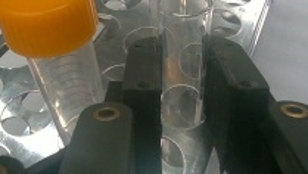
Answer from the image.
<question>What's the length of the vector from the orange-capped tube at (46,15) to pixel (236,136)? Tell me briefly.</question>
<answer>Just about 5.2 cm.</answer>
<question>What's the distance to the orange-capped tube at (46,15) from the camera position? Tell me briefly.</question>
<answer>It's 6.3 cm away.</answer>
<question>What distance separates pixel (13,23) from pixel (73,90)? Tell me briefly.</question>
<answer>approx 2.1 cm</answer>
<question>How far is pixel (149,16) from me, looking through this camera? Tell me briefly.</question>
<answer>Pixel (149,16) sits about 13.9 cm away.</answer>
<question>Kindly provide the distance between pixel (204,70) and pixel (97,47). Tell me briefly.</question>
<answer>Somewhere around 5.3 cm.</answer>
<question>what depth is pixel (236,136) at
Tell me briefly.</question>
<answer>8.0 cm, roughly.</answer>
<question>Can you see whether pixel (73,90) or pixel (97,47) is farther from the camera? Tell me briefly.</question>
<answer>That would be pixel (97,47).</answer>
